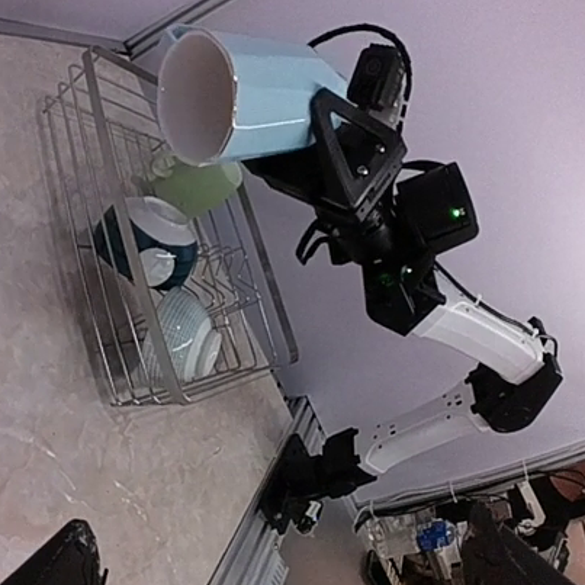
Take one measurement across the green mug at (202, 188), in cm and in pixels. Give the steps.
Physical size ≈ 11.6 cm
Endpoints: (149, 181), (233, 192)
Size in pixels = √((233 − 149)² + (192 − 181)²) = 85 px
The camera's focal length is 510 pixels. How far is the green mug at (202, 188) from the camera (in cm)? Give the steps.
Distance = focal length × physical size ÷ size in pixels = 510 × 11.6 ÷ 85 = 69.6 cm
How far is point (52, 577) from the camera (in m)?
0.072
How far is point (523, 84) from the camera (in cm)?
70.8
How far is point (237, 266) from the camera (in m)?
0.894
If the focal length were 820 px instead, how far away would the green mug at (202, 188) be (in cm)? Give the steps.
Distance = focal length × physical size ÷ size in pixels = 820 × 11.6 ÷ 85 = 111.9 cm
